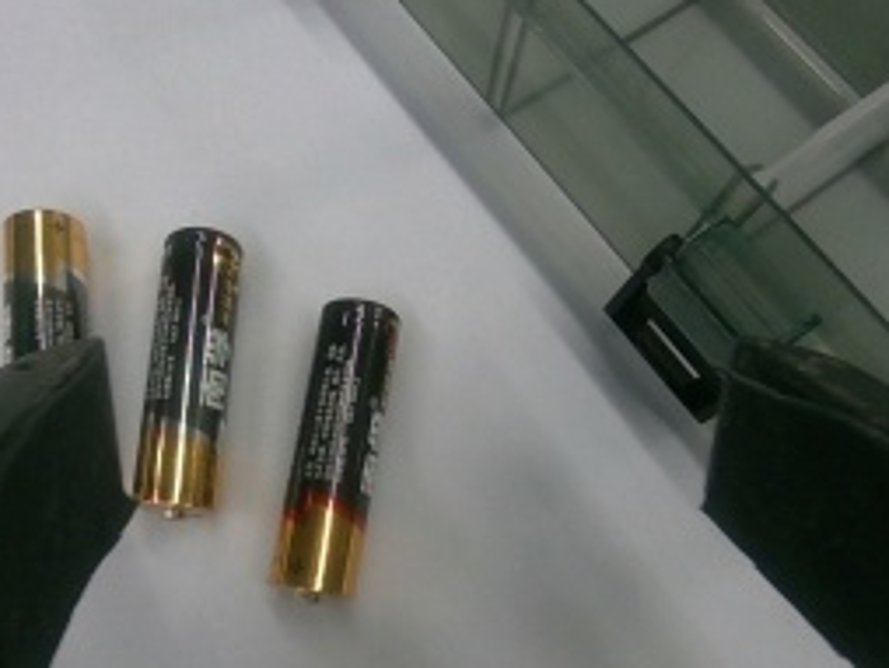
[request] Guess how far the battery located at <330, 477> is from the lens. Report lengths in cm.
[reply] Close to 12.3 centimetres.
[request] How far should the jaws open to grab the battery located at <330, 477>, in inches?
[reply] 0.5 inches or so.
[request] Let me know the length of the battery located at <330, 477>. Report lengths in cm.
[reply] I'd put the battery located at <330, 477> at 4.9 centimetres.
